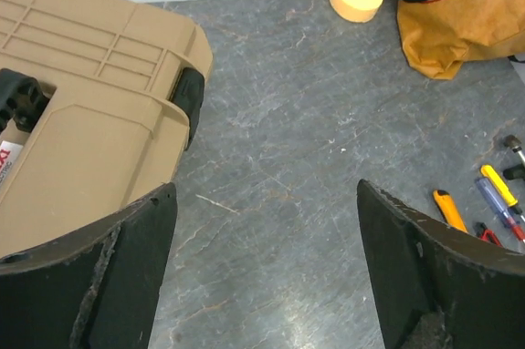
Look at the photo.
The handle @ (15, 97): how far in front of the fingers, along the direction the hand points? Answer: Approximately 11.2 cm.
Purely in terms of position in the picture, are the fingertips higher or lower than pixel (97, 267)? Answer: Higher.
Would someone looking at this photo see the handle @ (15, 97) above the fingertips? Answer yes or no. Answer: Yes.
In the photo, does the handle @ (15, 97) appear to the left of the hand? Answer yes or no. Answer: yes
